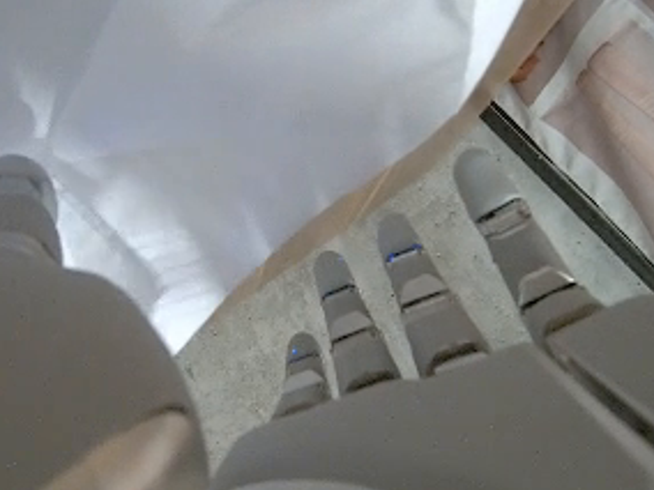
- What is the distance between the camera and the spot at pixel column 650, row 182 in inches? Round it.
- Approximately 24 inches
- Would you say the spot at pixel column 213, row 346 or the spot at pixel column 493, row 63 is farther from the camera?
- The spot at pixel column 213, row 346
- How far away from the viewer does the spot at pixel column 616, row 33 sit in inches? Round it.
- Approximately 21 inches
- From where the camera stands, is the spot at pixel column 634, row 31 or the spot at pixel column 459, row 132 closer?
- The spot at pixel column 634, row 31
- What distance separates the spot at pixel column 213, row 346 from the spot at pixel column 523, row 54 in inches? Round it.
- Approximately 19 inches
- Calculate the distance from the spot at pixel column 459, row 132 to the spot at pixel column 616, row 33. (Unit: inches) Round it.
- Approximately 8 inches
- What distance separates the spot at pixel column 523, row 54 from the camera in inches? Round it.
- Approximately 23 inches
